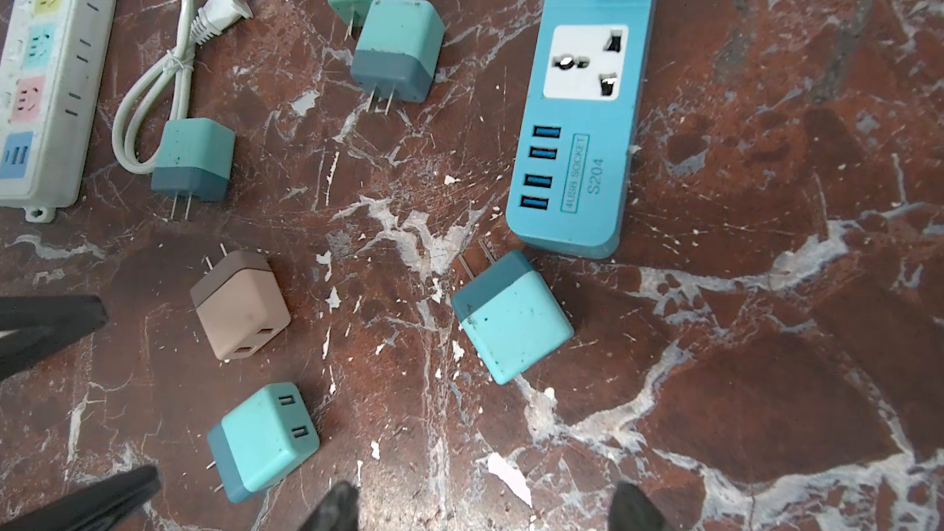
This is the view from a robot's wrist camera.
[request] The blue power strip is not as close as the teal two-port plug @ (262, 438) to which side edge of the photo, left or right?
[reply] Left
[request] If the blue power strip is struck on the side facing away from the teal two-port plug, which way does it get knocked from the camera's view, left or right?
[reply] Left
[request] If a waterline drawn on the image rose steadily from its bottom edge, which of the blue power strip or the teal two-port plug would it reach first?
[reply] The teal two-port plug
